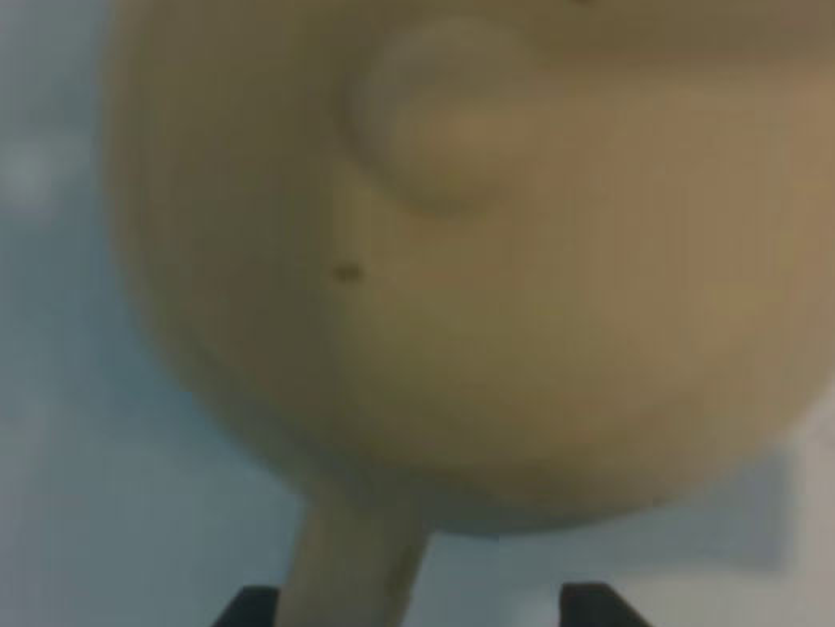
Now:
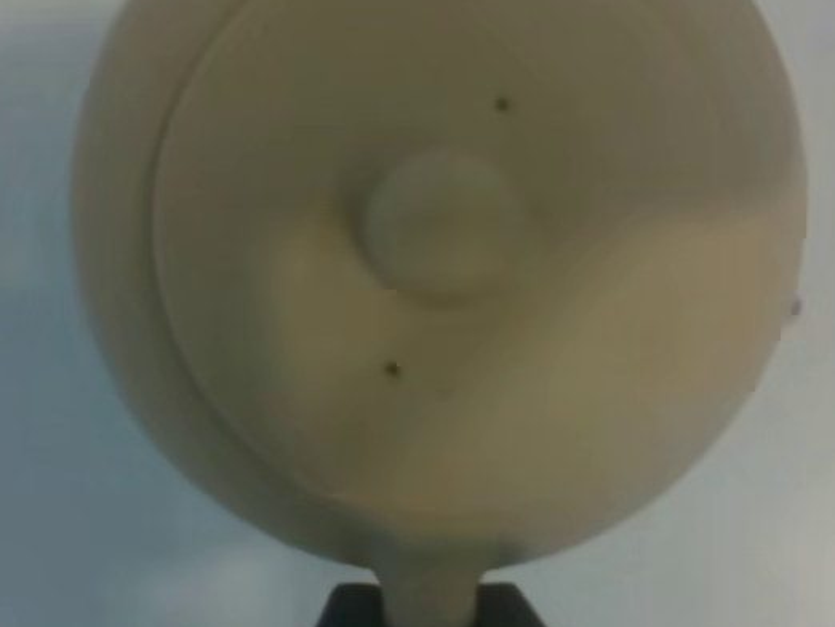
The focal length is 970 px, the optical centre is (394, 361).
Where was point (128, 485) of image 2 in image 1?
out of view
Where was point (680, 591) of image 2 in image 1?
out of view
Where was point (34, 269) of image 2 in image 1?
out of view
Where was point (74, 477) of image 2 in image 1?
out of view
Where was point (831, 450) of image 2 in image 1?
out of view
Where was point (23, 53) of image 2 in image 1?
out of view
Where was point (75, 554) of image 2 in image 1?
out of view
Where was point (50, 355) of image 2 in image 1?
out of view
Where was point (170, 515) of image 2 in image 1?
out of view
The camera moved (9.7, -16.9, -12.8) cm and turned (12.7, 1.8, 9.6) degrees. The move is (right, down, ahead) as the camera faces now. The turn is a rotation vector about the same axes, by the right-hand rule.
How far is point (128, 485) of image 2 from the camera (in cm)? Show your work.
Same point in image 1: out of view, so can't triangulate
Depth by eye ~ 28.7 cm
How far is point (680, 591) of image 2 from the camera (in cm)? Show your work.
Same point in image 1: out of view, so can't triangulate
Depth by eye ~ 26.5 cm
